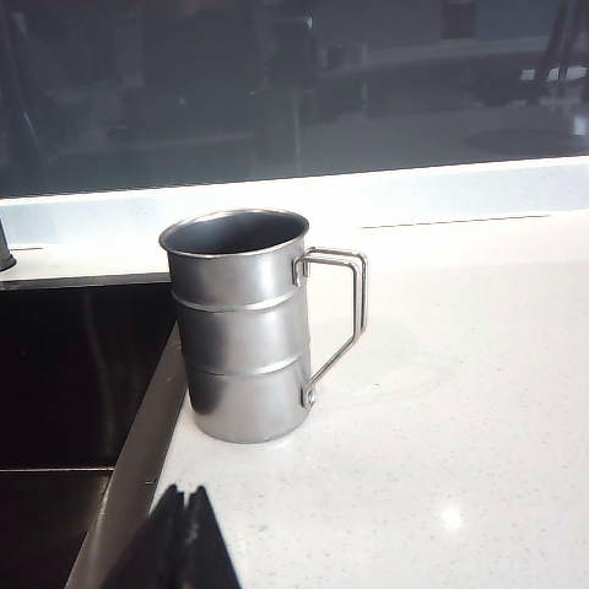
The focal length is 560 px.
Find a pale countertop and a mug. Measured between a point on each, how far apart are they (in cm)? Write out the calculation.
Pale countertop: at (457, 404), depth ≈ 30.7 cm
Mug: at (246, 320), depth ≈ 25.9 cm
Difference in the image plane ≈ 12.5 cm
Depth difference = 30.7 - 25.9 = 4.8 cm
Distance = sqrt(difference in the image plane^2 + depth difference^2) = sqrt(12.5^2 + 4.8^2) = 13.4 cm
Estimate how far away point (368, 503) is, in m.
0.248
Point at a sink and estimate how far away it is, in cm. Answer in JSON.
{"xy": [3, 393], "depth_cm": 55.4}
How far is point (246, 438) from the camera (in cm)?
28.9
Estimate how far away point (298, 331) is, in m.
0.279
